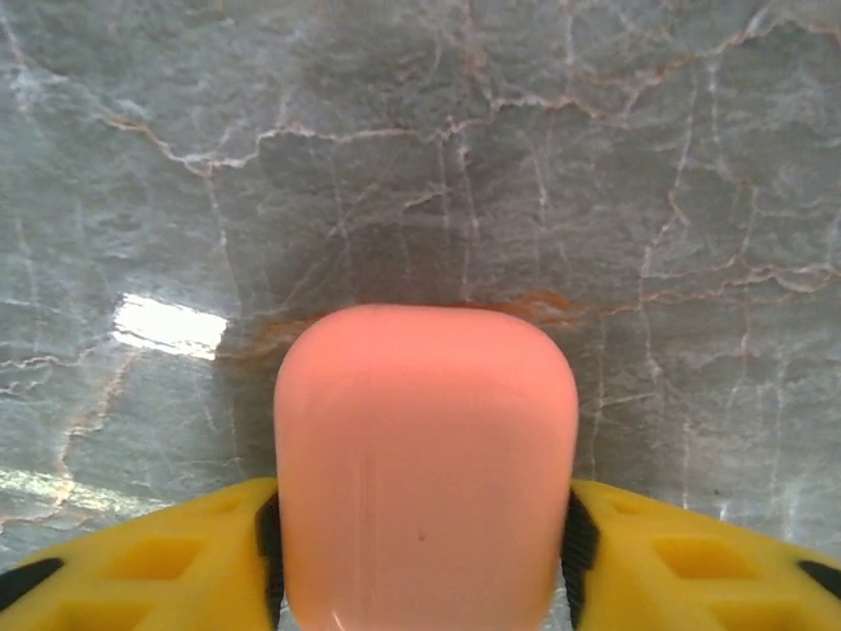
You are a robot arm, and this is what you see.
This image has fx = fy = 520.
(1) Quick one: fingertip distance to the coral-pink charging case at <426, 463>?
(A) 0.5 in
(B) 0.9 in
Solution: B
